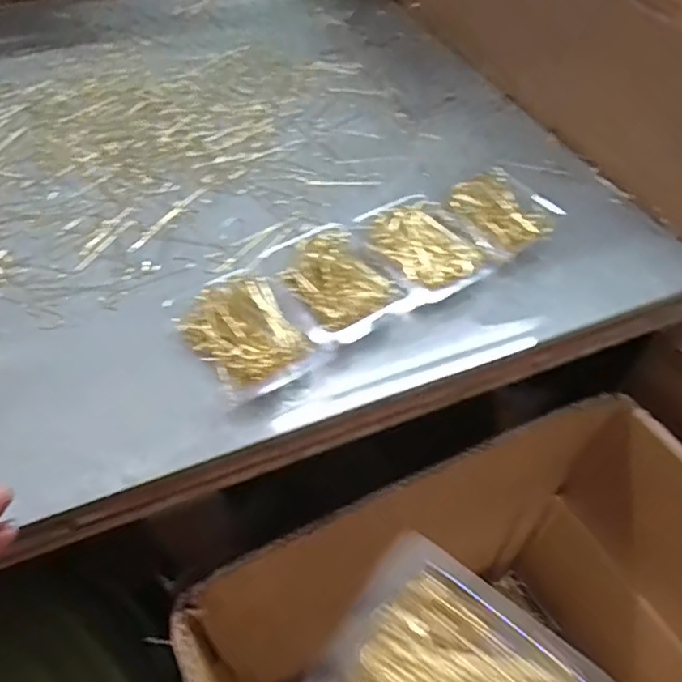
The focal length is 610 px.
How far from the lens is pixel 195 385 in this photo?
1.084 ft

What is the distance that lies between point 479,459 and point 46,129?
0.42 m

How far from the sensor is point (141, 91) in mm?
531

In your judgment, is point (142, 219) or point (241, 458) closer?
point (241, 458)

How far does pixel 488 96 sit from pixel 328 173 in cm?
18.6

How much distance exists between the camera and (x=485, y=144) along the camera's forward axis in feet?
1.62

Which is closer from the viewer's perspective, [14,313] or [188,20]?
[14,313]

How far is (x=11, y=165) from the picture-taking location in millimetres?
457

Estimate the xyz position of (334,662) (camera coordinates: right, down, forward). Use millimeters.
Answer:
(-2, 107, 203)

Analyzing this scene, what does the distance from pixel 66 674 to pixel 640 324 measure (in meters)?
0.50

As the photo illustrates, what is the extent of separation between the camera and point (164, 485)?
0.973 feet

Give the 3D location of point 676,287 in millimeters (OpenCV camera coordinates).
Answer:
(218, -35, 394)

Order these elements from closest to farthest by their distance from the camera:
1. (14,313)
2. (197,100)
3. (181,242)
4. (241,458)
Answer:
(241,458), (14,313), (181,242), (197,100)

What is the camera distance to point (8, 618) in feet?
1.50

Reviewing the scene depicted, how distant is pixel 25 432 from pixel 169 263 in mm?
132

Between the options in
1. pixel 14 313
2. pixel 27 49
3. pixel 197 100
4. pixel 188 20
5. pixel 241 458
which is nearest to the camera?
pixel 241 458

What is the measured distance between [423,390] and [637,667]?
0.36m

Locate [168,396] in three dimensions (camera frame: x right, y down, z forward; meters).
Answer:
(-0.092, 0.030, 0.327)

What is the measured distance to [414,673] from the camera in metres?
0.20

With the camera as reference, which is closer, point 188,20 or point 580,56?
point 580,56

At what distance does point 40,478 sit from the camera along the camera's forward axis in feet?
0.98

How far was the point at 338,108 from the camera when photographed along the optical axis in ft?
1.72

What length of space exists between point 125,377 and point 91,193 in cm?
17.1
